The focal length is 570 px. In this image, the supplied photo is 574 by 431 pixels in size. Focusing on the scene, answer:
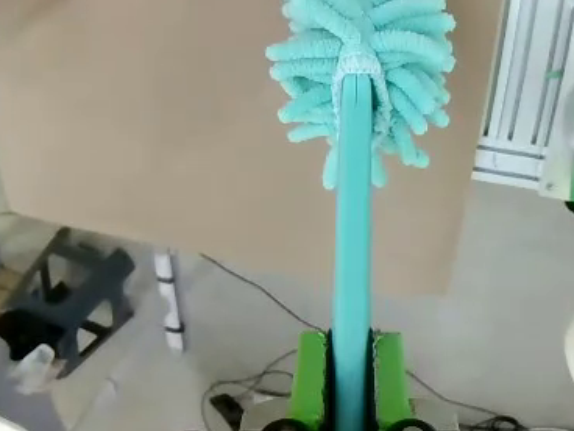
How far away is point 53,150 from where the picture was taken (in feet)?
2.188

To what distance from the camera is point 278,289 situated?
183.0 centimetres

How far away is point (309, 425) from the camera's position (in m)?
0.111

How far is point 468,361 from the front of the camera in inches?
68.31

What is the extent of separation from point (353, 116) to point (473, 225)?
1.434 m

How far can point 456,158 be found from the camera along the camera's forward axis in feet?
1.726

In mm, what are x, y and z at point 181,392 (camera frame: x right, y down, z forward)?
(-444, 727, 2249)

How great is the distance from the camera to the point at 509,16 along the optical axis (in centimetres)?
56.8

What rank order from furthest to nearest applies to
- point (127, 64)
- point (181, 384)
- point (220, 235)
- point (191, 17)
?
point (181, 384), point (220, 235), point (127, 64), point (191, 17)

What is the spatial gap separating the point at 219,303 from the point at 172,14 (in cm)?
148.6

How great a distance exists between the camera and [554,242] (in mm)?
1456

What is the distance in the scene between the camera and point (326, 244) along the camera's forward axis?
0.619 metres

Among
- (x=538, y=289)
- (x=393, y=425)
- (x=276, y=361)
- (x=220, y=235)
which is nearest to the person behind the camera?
(x=393, y=425)

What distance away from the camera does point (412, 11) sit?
0.600 feet

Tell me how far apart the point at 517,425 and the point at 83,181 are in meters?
1.738

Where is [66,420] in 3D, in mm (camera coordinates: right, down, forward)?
(-1182, 1072, 2717)

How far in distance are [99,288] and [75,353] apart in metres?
0.234

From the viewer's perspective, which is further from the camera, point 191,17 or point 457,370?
point 457,370

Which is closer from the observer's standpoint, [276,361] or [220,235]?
[220,235]

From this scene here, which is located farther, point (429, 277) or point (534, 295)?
point (534, 295)

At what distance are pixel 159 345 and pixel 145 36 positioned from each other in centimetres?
176.3

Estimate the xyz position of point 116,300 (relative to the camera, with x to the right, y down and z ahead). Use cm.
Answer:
(-62.2, 30.6, 198.4)

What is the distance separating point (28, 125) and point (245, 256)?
1.051 feet
